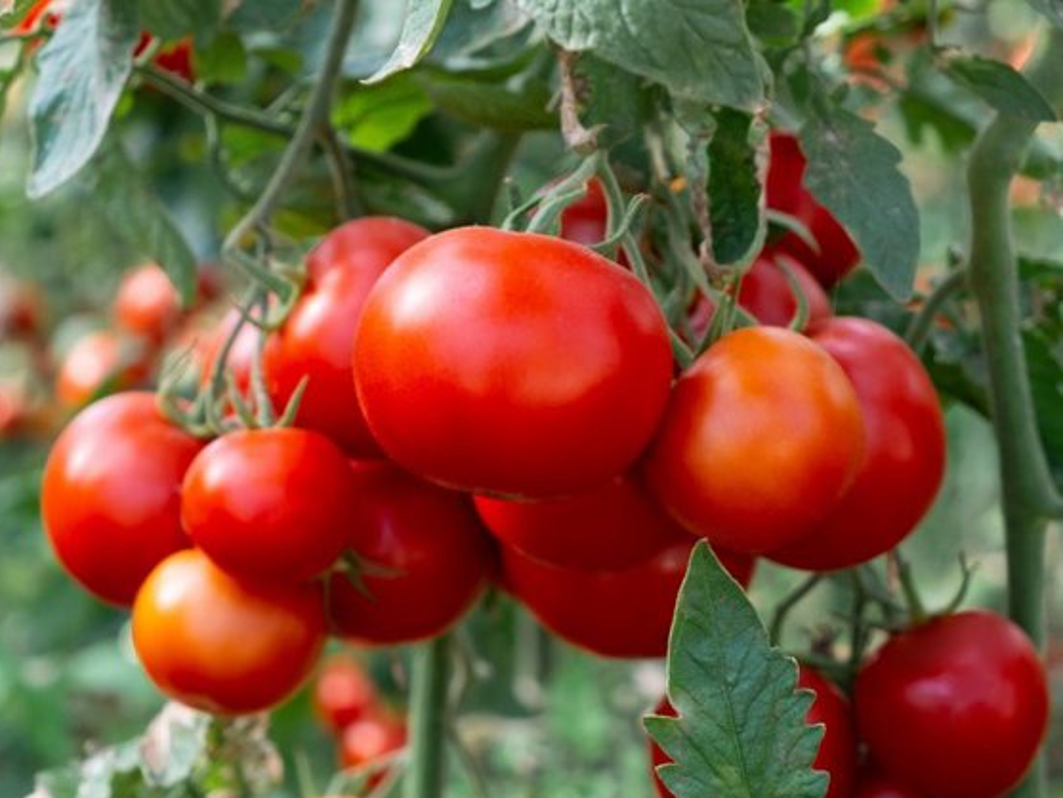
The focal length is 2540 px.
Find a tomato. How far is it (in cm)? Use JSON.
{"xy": [888, 451], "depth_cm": 67.7}
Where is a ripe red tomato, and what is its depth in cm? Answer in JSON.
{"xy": [512, 365], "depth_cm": 61.1}
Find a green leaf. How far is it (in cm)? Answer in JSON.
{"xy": [741, 732], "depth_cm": 60.6}
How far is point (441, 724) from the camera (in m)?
0.850
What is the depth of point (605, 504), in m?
0.661
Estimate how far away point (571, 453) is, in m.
0.617
